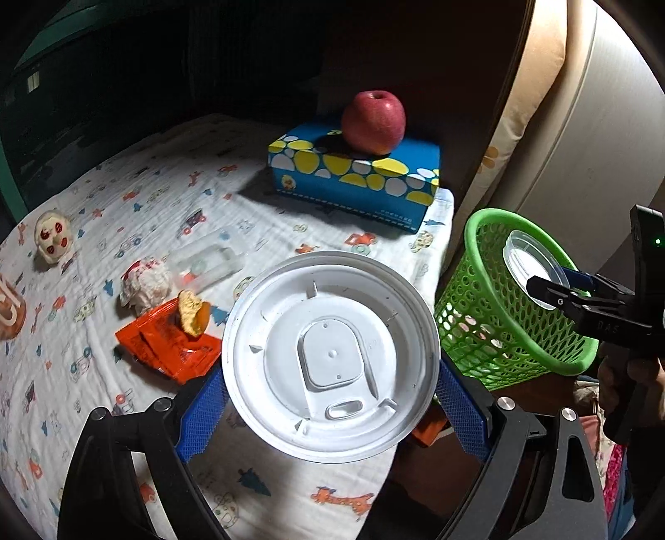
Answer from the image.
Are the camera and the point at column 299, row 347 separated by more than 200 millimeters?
No
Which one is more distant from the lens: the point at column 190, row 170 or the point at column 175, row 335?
point at column 190, row 170
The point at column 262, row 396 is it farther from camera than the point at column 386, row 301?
No
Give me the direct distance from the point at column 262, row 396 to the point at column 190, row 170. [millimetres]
462
